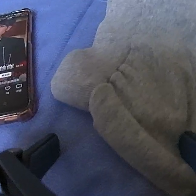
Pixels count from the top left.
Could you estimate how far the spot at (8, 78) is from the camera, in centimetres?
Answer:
Looks like 19.2 centimetres.
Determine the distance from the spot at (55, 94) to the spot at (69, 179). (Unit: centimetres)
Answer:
Somewhere around 6.5 centimetres.
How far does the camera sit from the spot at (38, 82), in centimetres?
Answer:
I'd say 20.0 centimetres.
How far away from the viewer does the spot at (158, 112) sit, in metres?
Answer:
Close to 0.160 metres.
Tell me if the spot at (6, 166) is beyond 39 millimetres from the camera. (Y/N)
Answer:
Y.
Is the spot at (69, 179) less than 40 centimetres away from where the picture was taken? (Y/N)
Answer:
Y.
